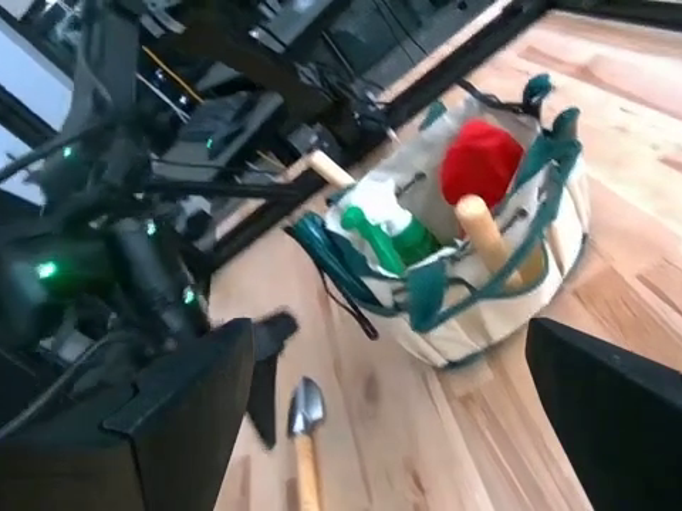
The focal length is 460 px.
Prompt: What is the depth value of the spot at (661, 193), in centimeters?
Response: 37 centimeters

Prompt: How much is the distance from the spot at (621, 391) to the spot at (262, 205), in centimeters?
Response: 82 centimeters

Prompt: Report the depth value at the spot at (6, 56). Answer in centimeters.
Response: 314 centimeters

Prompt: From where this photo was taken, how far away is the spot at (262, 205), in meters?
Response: 0.86 meters

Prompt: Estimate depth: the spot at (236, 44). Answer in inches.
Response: 22 inches

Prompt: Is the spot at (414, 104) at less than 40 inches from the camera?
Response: Yes

